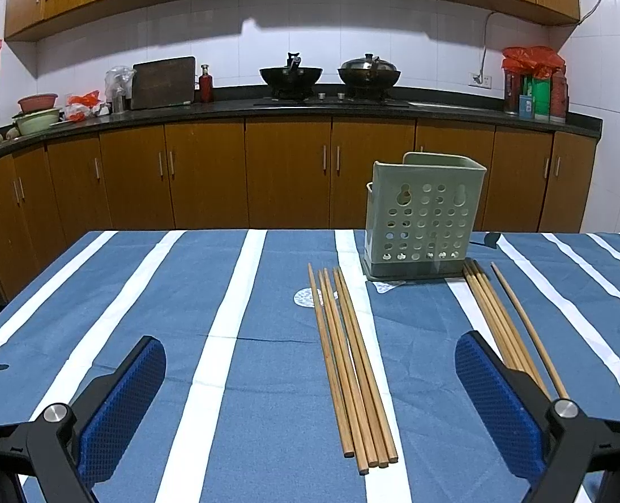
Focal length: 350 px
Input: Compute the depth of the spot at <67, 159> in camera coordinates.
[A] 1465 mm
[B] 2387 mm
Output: [A]
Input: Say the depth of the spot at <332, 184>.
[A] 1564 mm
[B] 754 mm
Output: [A]
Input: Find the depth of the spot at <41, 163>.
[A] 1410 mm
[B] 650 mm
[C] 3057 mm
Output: [A]
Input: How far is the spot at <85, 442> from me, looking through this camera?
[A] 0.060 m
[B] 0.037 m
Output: [A]
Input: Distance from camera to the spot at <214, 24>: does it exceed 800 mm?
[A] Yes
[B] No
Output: [A]
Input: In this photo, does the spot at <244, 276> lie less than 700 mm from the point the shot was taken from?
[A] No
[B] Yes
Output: [B]
